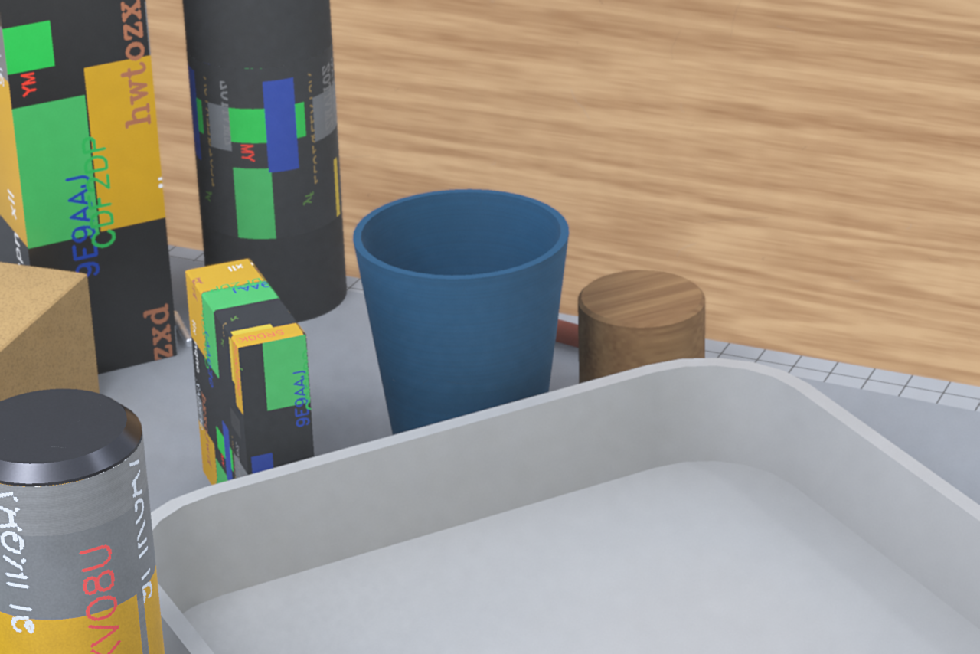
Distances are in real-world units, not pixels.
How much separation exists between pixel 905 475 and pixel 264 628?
8.84 inches

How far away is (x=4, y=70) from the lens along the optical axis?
3.325 ft

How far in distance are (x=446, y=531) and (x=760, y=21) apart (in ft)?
1.779

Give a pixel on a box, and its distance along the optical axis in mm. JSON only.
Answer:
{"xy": [247, 373], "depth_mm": 918}

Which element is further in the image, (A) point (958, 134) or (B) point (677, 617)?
(A) point (958, 134)

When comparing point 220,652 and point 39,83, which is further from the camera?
point 39,83

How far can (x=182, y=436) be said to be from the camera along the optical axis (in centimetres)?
103.3

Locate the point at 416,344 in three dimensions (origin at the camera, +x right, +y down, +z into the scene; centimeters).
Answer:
(-2.6, 0.7, 96.2)

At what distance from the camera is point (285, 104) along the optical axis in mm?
1075

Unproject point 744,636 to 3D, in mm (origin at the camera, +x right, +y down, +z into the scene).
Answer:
(85, 103, 890)

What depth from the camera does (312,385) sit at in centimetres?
106.7

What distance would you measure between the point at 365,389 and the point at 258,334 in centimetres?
14.9

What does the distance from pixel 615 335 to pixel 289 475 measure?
0.501ft

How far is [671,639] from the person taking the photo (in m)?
0.890

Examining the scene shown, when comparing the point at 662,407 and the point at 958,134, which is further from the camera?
the point at 958,134

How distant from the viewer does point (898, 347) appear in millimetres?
1466

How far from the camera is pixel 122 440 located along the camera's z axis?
0.756 metres

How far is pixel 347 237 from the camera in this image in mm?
1593
